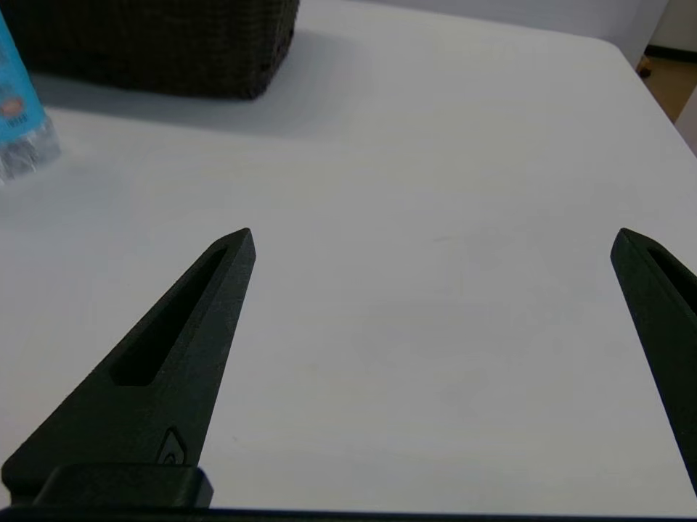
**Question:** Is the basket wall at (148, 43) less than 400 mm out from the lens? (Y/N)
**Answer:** Y

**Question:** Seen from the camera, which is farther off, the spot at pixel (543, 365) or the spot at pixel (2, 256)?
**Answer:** spot at pixel (2, 256)

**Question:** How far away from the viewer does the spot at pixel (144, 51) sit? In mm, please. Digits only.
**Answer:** 315

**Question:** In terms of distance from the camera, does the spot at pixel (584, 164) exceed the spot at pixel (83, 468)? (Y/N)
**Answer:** Y

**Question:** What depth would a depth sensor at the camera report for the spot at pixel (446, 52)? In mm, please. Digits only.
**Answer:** 470

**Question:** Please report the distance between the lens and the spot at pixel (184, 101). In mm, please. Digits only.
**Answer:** 342

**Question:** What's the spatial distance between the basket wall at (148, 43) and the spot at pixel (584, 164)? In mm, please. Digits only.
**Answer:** 301

